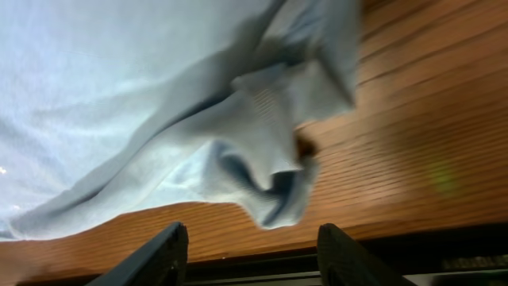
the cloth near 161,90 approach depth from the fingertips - 2.0in
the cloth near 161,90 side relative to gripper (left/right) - Left
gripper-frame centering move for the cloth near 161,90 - 1.7in left / 1.6in up
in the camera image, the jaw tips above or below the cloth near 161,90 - Below
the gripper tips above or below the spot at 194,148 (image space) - Below
